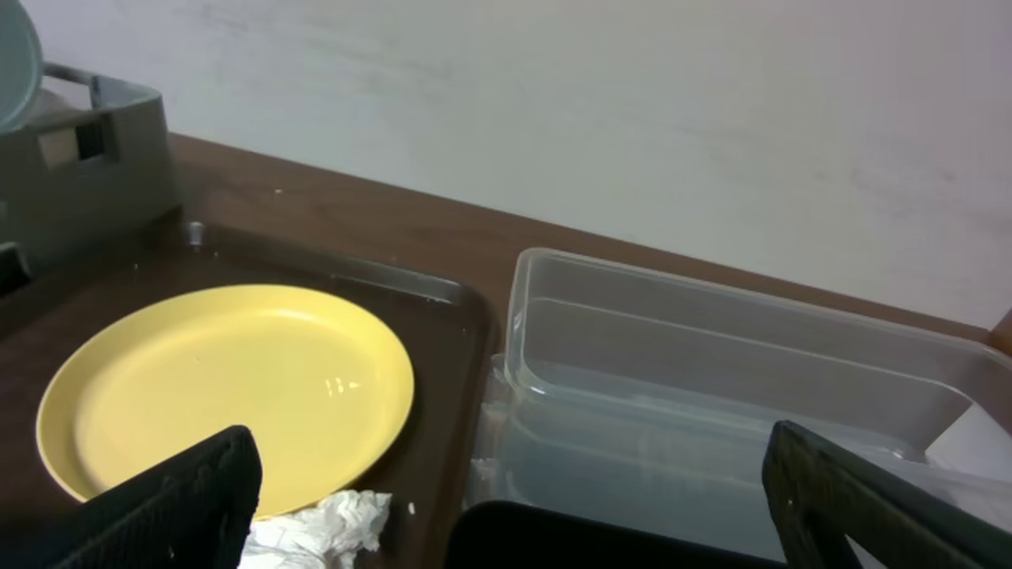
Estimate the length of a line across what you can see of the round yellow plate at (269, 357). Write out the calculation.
Actual span ≈ 18.3 cm
Edges: (52, 380), (406, 415)
Span in pixels = √((406 - 52)² + (415 - 380)²) = 356 px
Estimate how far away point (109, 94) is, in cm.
44.1
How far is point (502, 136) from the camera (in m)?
0.571
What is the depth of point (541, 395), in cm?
21.5
